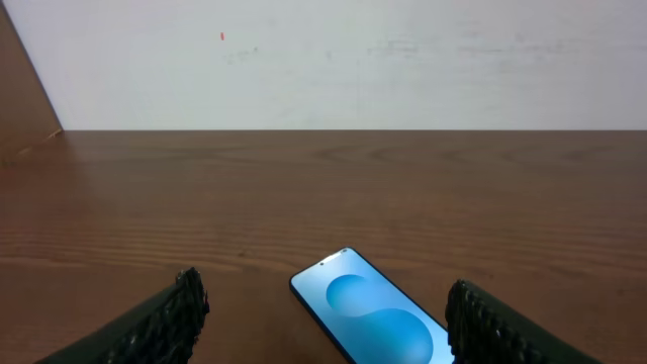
Q: Would moving the gripper 8.4in in its pointing direction leave it still before the phone at (378, 327)?
A: no
Q: Which horizontal and vertical shift centers the end effector on the phone at (378, 327)?
A: right by 1.7in; down by 5.7in
